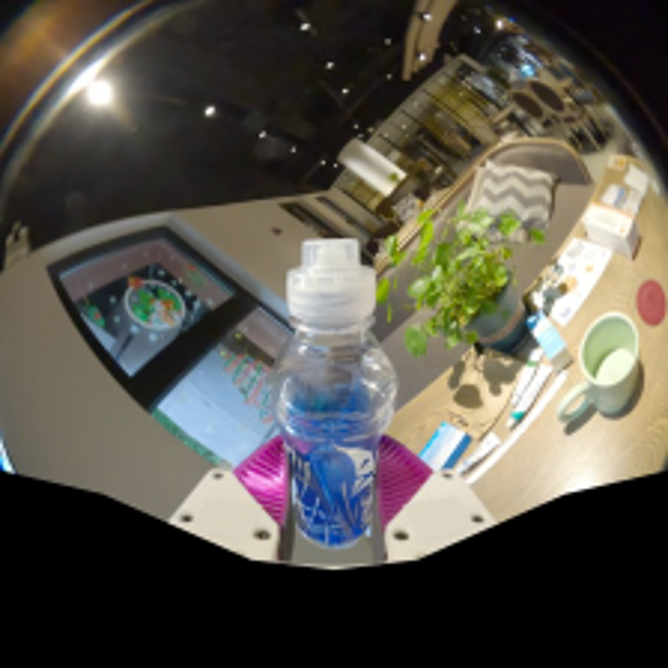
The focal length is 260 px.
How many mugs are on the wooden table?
There is one mug on the table.
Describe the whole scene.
A gripper with magenta fingers holds a clear plastic bottle with a blue label in a dimly lit indoor space. To the right is a wooden table with a leafy plant, a pale green mug, small boxes and papers, with a zigzag-patterned cushion behind it. Screens are on the left, and small lights dot the dark ceiling.
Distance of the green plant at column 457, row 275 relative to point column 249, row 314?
1.49 m.
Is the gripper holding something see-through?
Yes, the item in the gripper is see-through.
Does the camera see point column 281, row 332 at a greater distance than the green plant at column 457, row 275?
Yep.
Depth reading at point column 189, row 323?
1.26 m.
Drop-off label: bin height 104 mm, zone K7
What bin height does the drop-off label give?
104 mm
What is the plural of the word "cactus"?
Cacti or cactuses
